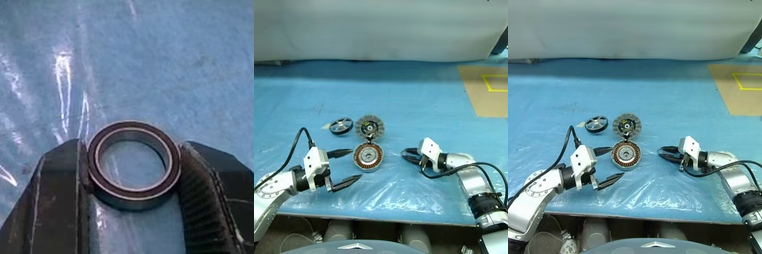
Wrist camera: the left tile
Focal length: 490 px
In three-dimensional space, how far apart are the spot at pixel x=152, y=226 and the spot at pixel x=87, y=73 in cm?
4.3 centimeters
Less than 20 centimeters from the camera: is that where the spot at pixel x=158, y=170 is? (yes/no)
yes
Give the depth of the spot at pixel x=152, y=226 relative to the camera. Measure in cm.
10.2 centimeters
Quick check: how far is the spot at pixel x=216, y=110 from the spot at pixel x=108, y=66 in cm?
2.9 centimeters
